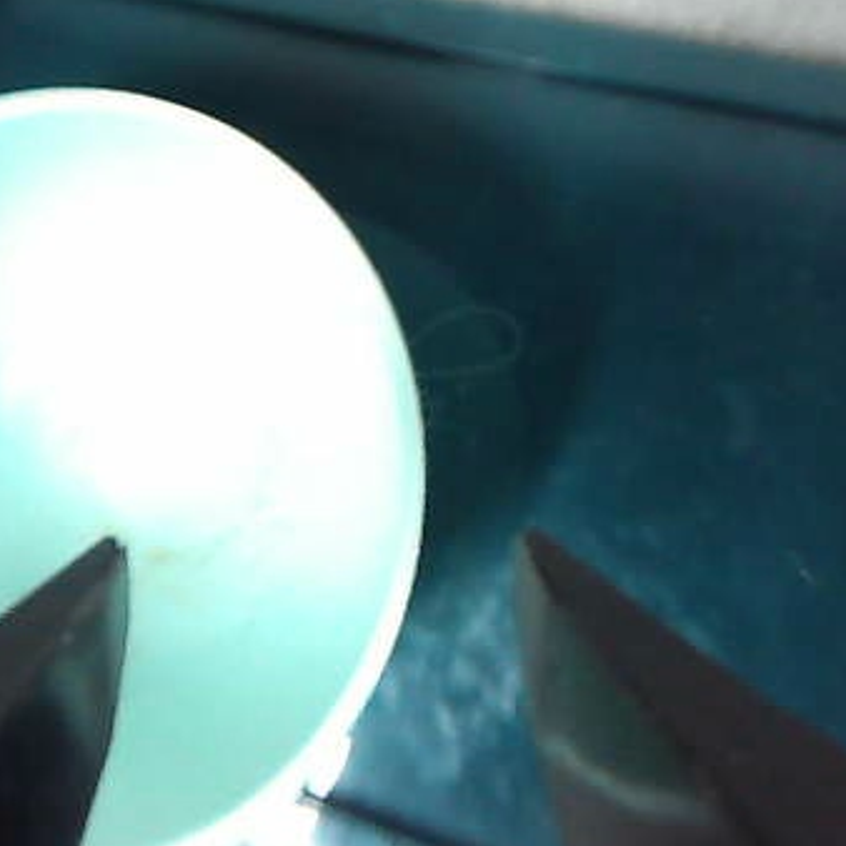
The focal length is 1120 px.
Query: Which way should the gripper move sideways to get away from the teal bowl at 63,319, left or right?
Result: right
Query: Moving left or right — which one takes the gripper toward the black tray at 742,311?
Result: right
